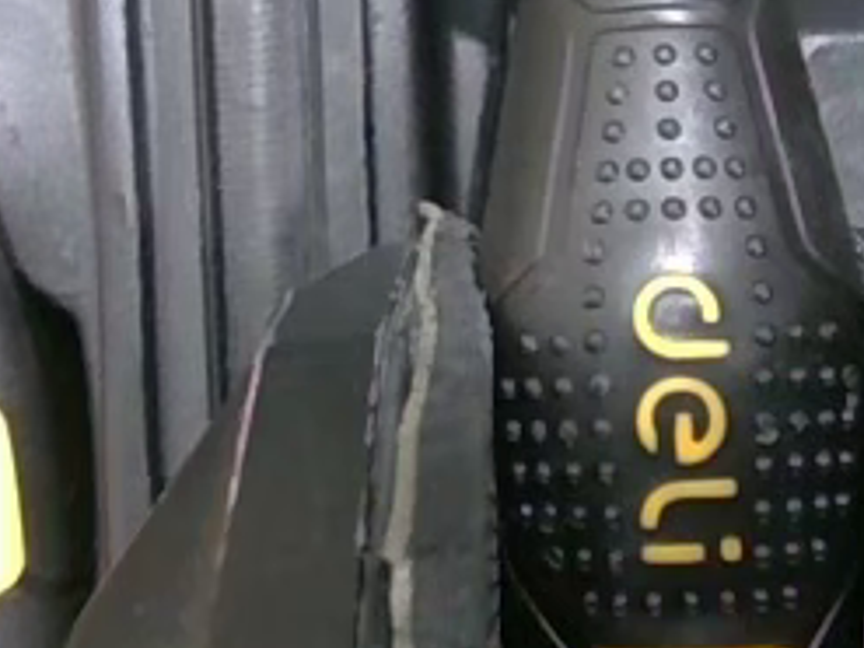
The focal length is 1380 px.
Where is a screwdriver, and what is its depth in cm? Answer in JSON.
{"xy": [673, 292], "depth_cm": 8.1}
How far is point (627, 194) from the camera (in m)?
0.083
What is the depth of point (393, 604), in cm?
6.2
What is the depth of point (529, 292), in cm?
8.4
